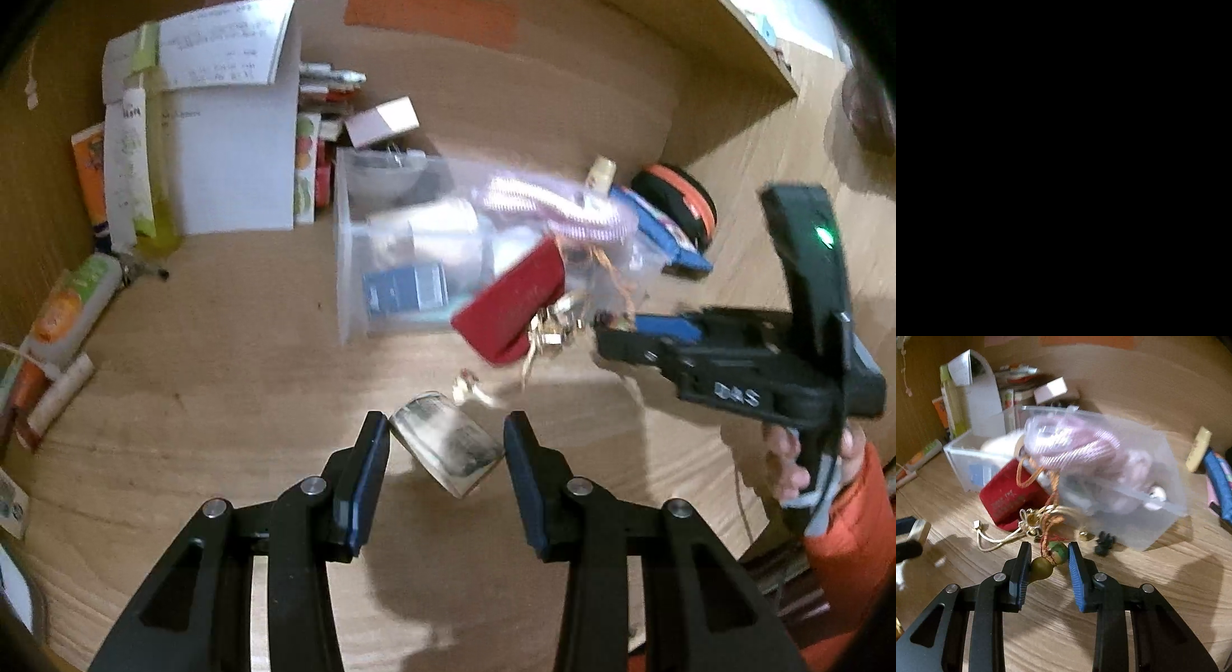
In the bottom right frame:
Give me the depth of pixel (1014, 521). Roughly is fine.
about 0.16 meters

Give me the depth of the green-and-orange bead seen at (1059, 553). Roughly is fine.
about 0.12 meters

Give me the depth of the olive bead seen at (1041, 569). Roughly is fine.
about 0.11 meters

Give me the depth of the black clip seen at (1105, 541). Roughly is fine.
about 0.15 meters

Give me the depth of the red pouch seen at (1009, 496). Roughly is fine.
about 0.14 meters

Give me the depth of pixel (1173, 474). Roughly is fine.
about 0.13 meters

